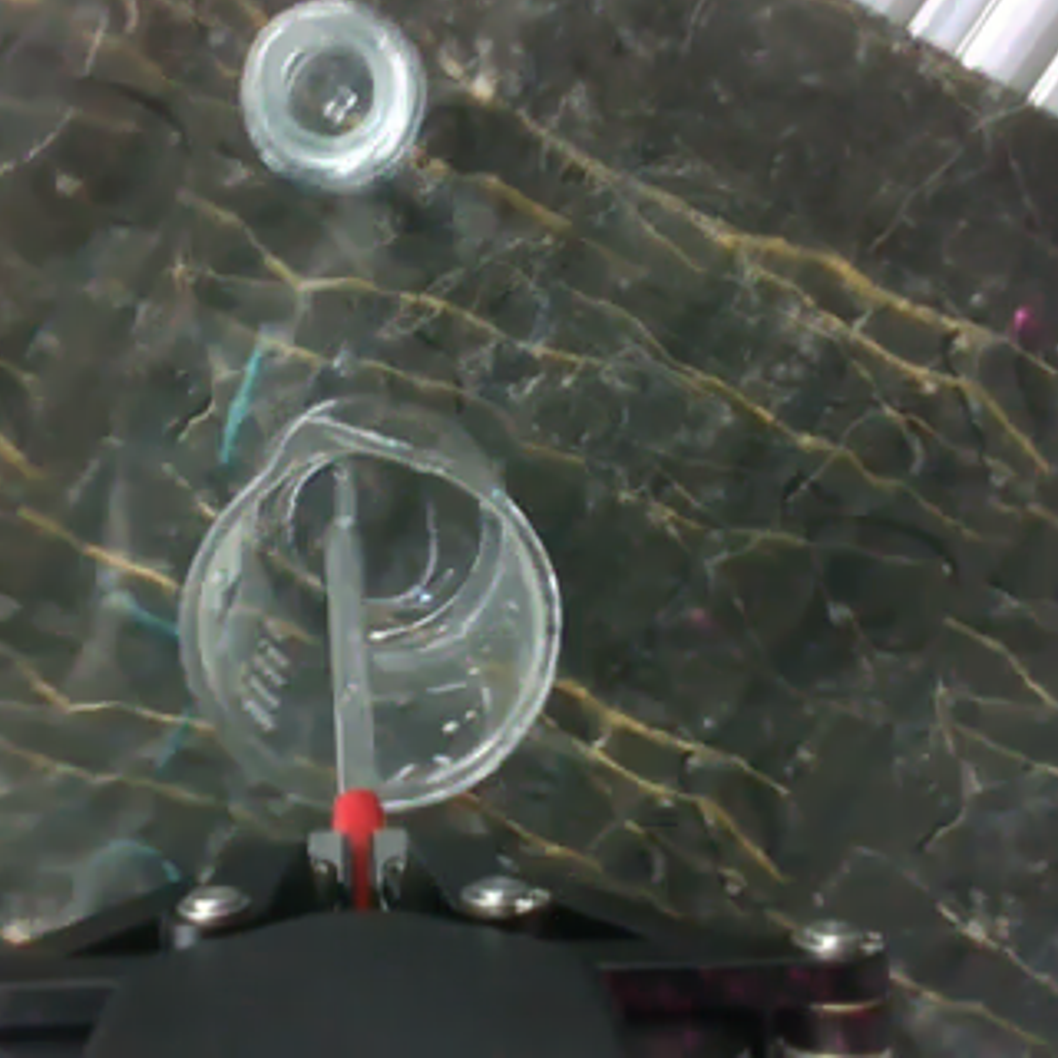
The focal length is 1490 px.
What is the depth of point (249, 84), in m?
0.375
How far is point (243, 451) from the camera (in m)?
0.439
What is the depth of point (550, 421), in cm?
43.6
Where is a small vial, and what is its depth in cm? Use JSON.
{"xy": [332, 77], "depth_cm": 37.9}
